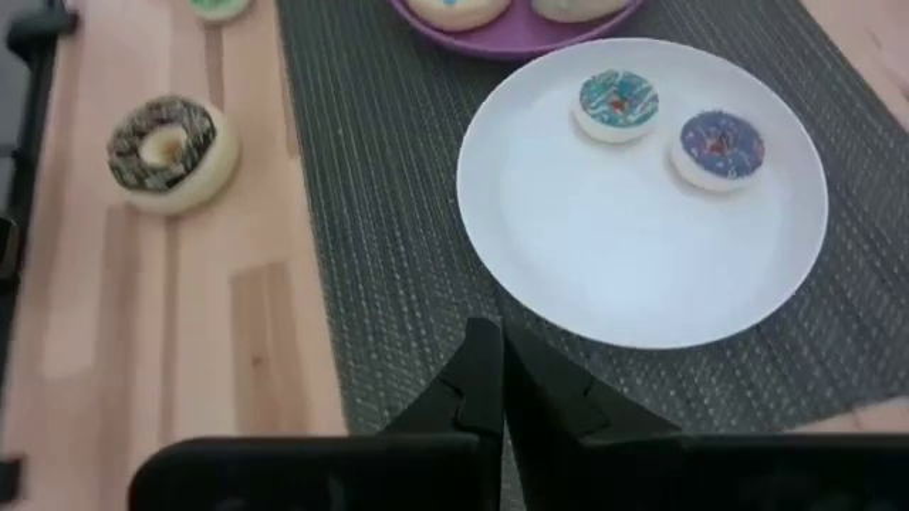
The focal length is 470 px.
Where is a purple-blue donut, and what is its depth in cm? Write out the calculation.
Position in the image: (720, 139)
Endpoints: (682, 131), (763, 158)
Span in pixels = sqrt((763 - 682)**2 + (158 - 131)**2) = 85 px
Real span ~ 4.5 cm
Depth = focal length * real span / span in pixels = 470 * 4.5 / 85 = 24.9 cm
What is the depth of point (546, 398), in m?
0.069
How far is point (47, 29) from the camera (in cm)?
38.5
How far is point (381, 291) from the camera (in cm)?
27.3
